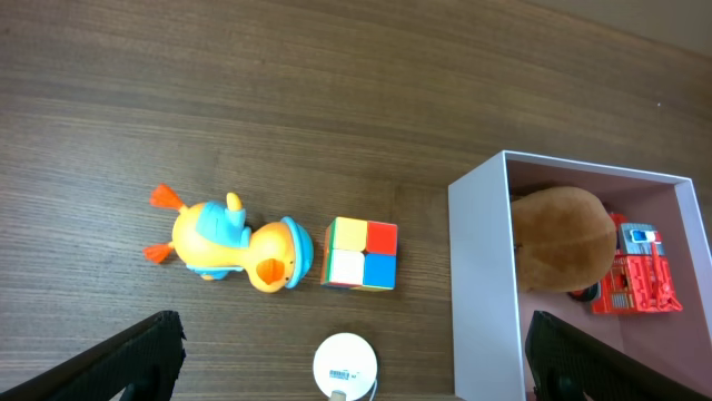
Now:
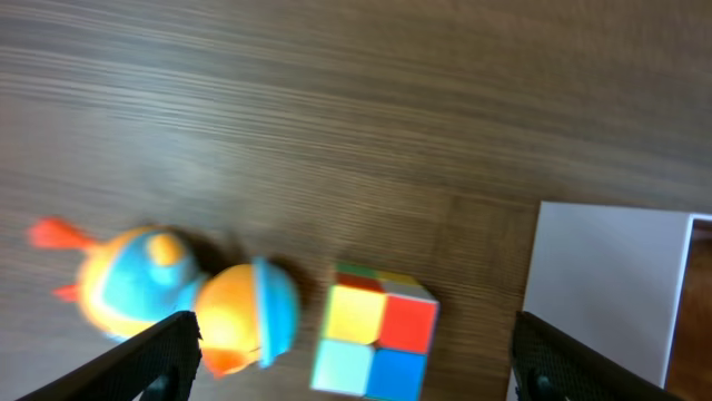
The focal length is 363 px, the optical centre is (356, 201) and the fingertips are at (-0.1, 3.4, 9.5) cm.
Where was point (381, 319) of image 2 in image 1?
[366, 236]
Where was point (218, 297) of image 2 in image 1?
[267, 231]
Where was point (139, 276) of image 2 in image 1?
[219, 216]
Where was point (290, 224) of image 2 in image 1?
[298, 207]
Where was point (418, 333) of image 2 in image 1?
[389, 243]
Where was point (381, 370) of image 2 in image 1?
[370, 266]
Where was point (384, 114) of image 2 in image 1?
[349, 140]
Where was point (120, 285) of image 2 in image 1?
[207, 221]
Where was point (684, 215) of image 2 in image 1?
[501, 153]
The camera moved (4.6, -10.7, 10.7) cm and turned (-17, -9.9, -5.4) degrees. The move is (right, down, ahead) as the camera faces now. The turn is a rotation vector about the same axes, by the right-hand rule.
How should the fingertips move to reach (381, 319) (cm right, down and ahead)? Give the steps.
In image 1: (366, 236)
Lens distortion: small
Corrected for the turn = (366, 236) rotated by (17, 9.9, 5.4) degrees = (432, 131)
Parallax in y = 131 − 319 = -188 px
Pixels from centre = 131 − 201 = -70 px
Depth = (focal length × move down − pixels from centre × move ahead) ÷ parallax = (363 × (-10.7) − (-70) × 10.7) ÷ (-188) = (-3884.1 − (-749)) ÷ (-188) = -3135.1 ÷ (-188) = 16.7 cm
Right of the camera = (x − centre x) × depth ÷ focal length = (381 − 356) × 16.7 ÷ 363 = 1.2 cm
Down from the camera = (y − centre y) × depth ÷ focal length = (319 − 201) × 16.7 ÷ 363 = 5.4 cm
Offset = (right, down, depth) − fingertips = (1.2, 5.4, 16.7) − (-0.1, 3.4, 9.5) = (1.3, 2.0, 7.2) cm
Between the fingers? no
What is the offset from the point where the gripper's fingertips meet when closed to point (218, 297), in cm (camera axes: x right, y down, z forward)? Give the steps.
In image 1: (267, 231)
Lens distortion: small
Corrected for the turn = (267, 231) rotated by (17, 9.9, 5.4) degrees = (333, 117)
Parallax in y = 117 − 297 = -180 px
Pixels from centre = 117 − 201 = -84 px
Depth = (focal length × move down − pixels from centre × move ahead) ÷ parallax = (363 × (-10.7) − (-84) × 10.7) ÷ (-180) = (-3884.1 − (-898.8)) ÷ (-180) = -2985.3 ÷ (-180) = 16.6 cm
Right of the camera = (x − centre x) × depth ÷ focal length = (218 − 356) × 16.6 ÷ 363 = -6.3 cm
Down from the camera = (y − centre y) × depth ÷ focal length = (297 − 201) × 16.6 ÷ 363 = 4.4 cm
Offset = (right, down, depth) − fingertips = (-6.3, 4.4, 16.6) − (-0.1, 3.4, 9.5) = (-6.2, 1.0, 7.1) cm
Between the fingers? no
